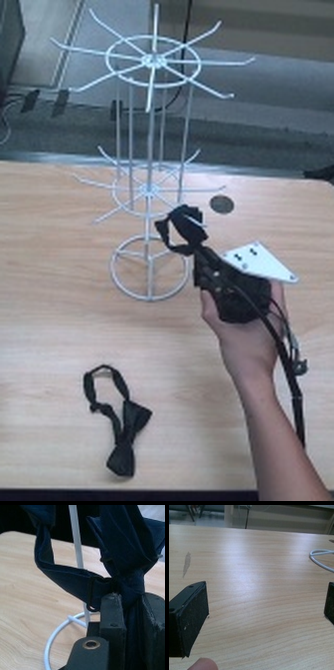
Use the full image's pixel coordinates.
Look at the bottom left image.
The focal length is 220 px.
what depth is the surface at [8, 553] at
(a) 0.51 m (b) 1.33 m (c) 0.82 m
a
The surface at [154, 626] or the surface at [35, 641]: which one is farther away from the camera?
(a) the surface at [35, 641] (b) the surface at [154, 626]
a
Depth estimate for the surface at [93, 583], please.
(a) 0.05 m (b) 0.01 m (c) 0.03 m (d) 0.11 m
d
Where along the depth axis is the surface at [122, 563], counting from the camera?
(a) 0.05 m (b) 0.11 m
b
